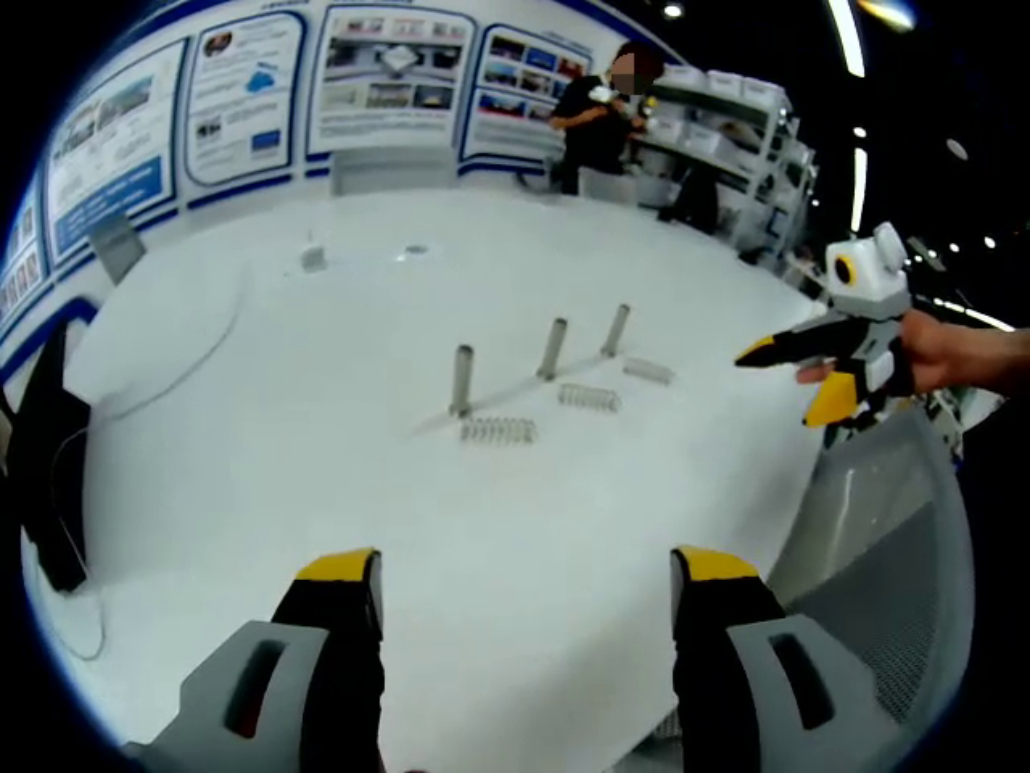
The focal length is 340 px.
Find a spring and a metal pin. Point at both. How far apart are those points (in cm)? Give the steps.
Spring: pixel (576, 395), depth: about 29.6 cm
Metal pin: pixel (559, 326), depth: about 27.0 cm
Gap across the image: about 5.9 cm
Depth gap = 29.6 - 27.0 = 2.6 cm
Distance = sqrt(gap across the image^2 + depth gap^2) = sqrt(5.9^2 + 2.6^2) = 6.4 cm
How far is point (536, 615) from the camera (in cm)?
15.7
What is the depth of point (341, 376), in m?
0.263
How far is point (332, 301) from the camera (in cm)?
34.4
